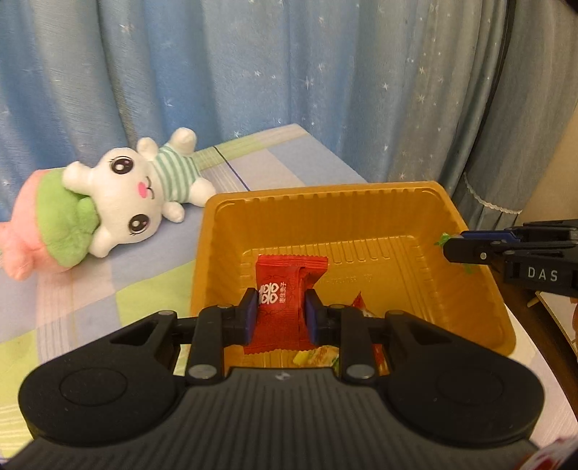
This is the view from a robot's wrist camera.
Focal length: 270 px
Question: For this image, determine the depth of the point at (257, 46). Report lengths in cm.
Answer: about 42.3 centimeters

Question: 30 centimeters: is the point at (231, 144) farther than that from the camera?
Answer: yep

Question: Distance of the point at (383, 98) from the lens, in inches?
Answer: about 24.5 inches

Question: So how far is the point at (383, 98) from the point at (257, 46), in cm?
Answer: about 37.4 centimeters

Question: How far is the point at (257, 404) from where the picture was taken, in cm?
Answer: about 5.0 centimeters

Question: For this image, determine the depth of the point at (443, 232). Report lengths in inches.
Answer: about 10.4 inches

